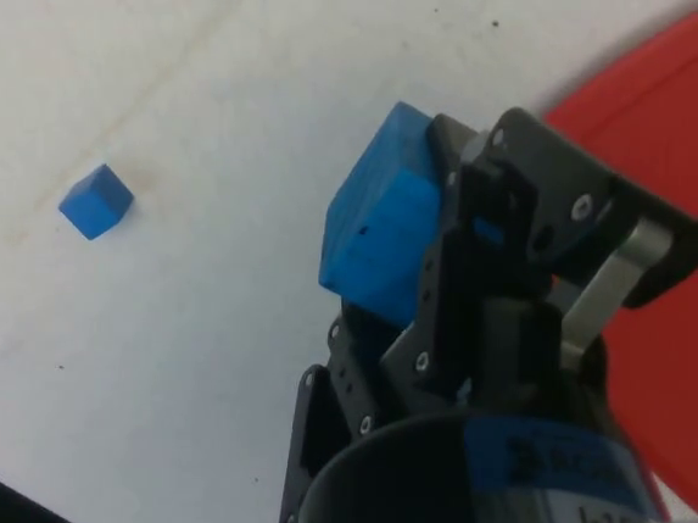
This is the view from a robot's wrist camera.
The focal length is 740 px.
The width of the small blue block at column 98, row 200 is 3.9 centimetres.
The camera is separated from the small blue block at column 98, row 200 by 44.3 centimetres.
